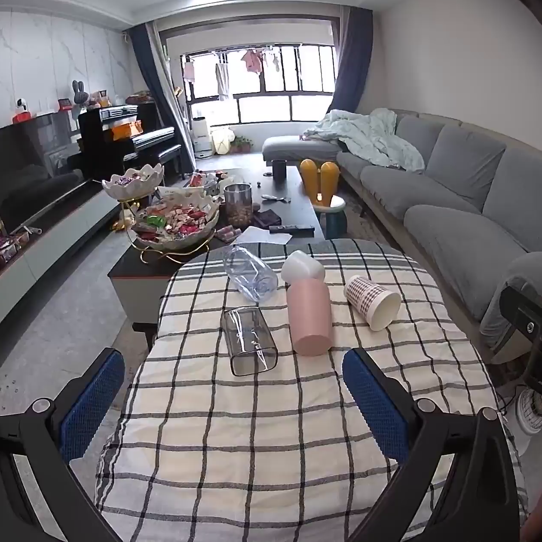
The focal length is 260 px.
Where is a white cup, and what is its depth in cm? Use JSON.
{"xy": [303, 266], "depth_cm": 47.0}
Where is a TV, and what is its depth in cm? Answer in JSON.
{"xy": [30, 168], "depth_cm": 140.2}
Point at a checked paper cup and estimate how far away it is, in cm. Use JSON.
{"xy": [373, 302], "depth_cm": 37.3}
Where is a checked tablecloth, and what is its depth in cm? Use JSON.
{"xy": [258, 435], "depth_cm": 28.6}
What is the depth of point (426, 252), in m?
0.897
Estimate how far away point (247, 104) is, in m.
3.939
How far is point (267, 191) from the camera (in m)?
1.260
